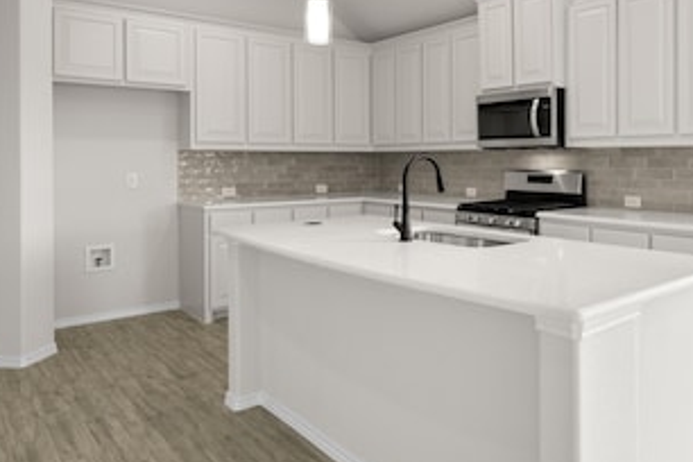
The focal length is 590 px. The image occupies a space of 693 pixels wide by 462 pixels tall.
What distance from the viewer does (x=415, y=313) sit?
7.04 feet

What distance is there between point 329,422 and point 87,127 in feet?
11.1

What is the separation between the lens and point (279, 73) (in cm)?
532

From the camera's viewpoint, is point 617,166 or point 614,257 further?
point 617,166

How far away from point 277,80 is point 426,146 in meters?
1.47

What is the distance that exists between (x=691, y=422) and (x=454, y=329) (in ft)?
2.69

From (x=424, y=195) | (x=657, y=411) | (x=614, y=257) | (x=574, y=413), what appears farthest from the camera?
(x=424, y=195)

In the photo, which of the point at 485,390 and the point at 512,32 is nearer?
the point at 485,390

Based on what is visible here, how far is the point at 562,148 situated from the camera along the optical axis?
14.0ft

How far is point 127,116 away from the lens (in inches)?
200

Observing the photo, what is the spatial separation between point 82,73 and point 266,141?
1493mm

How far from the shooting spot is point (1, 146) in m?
4.01

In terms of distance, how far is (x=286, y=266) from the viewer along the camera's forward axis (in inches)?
116

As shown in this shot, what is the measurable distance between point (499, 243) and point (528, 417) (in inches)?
36.4

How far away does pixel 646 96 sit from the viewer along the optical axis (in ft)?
11.1

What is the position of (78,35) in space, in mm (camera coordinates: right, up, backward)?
(-1874, 1438, -4441)

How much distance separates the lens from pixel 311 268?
2.77 metres

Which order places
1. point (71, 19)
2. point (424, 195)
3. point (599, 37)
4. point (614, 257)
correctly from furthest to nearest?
point (424, 195)
point (71, 19)
point (599, 37)
point (614, 257)

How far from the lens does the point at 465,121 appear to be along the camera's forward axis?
4841 millimetres

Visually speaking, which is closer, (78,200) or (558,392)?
(558,392)

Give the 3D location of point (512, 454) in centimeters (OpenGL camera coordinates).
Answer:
(52, -67, -181)

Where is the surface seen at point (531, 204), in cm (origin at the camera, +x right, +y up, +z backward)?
(140, 20, -420)

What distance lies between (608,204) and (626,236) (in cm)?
96
